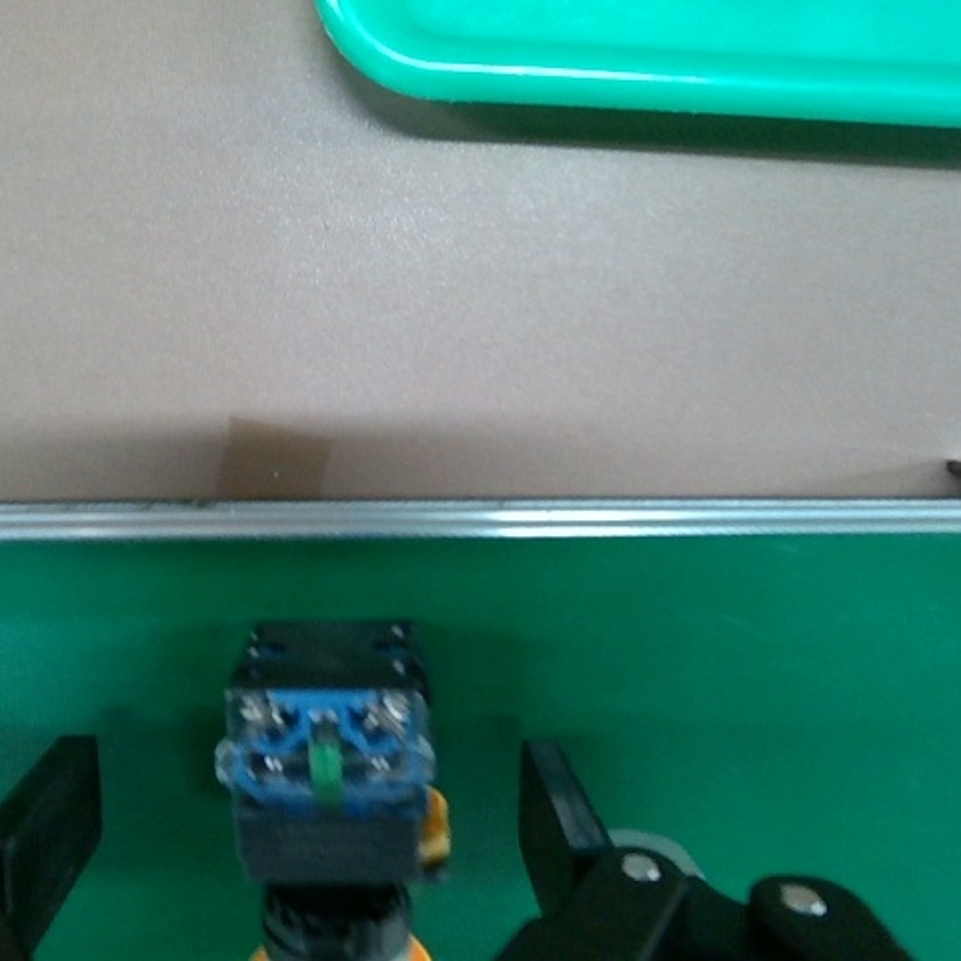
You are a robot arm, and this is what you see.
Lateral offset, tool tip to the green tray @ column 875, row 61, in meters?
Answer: 0.140 m to the right
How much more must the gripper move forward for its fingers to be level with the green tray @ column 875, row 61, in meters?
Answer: 0.048 m
